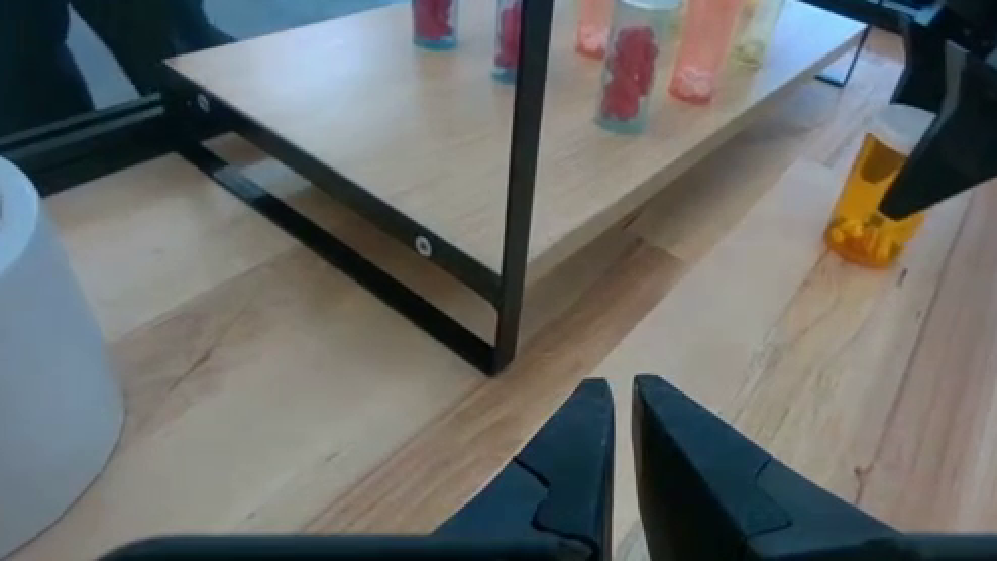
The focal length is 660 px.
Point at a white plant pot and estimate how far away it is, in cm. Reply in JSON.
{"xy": [13, 384], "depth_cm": 14.3}
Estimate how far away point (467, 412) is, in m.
0.215
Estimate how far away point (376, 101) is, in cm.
27.0
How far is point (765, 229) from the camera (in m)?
0.327
